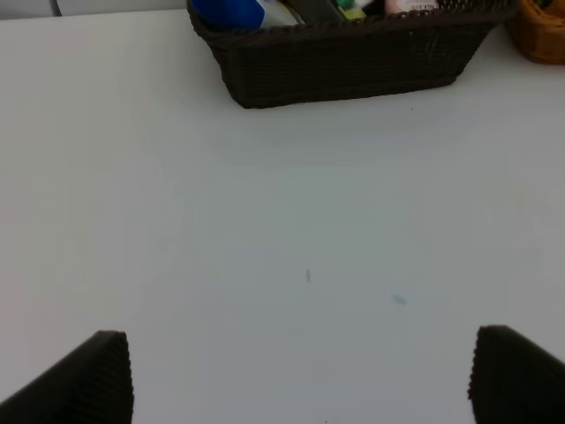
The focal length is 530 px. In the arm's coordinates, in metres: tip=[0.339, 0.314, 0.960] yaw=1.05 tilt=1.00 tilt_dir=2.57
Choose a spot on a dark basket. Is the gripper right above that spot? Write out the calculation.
Dark basket: at (344, 66)
Going straight down, the gripper lands: below the picture
Gap right in the picture ≈ 0.072 m
Gap up in the picture ≈ 0.357 m
Picture right, in the arm's axes = (cos(yaw), sin(yaw)) = (cos(1.05), sin(1.05)) = (0.498, 0.867)
Picture up, in the arm's axes = (-sin(yaw), cos(yaw)) = (-0.867, 0.498)
Move = gap right × picture right + gap up × picture up = 0.072 × (0.498, 0.867) + 0.357 × (-0.867, 0.498) = (-0.274, 0.240) m
Goal = tip + move = (0.339, 0.314) + (-0.274, 0.240) = (0.065, 0.554) m
Distance to move = √((-0.274)² + 0.240²) = 0.364 m
Lined up (within 0.02 m)? 0.364 ≥ 0.02, so no
